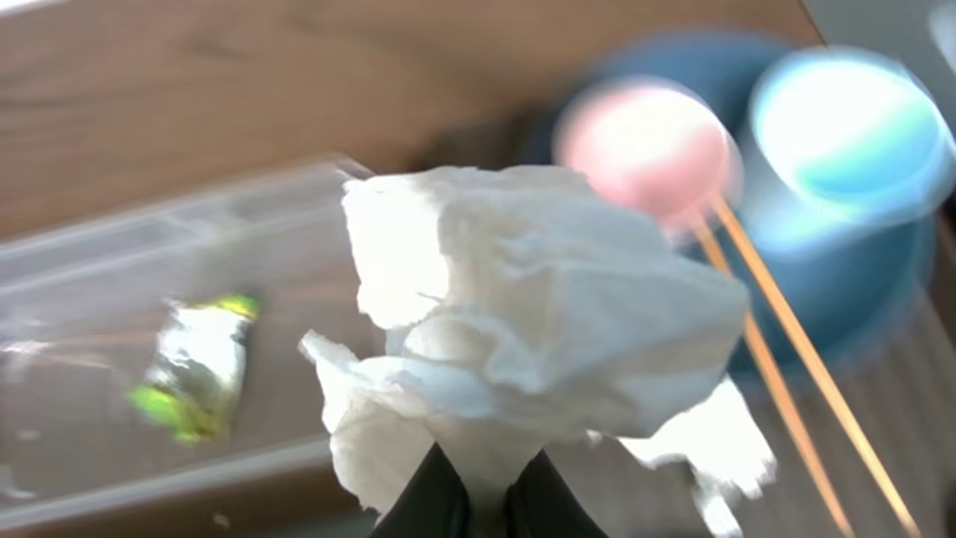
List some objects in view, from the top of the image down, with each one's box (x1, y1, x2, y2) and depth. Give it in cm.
1. blue plate: [521, 33, 935, 390], 24.2 cm
2. light blue cup: [736, 48, 956, 257], 22.7 cm
3. pink cup: [554, 81, 741, 236], 22.8 cm
4. clear plastic container: [0, 160, 373, 531], 32.7 cm
5. green candy wrapper: [130, 294, 260, 444], 29.9 cm

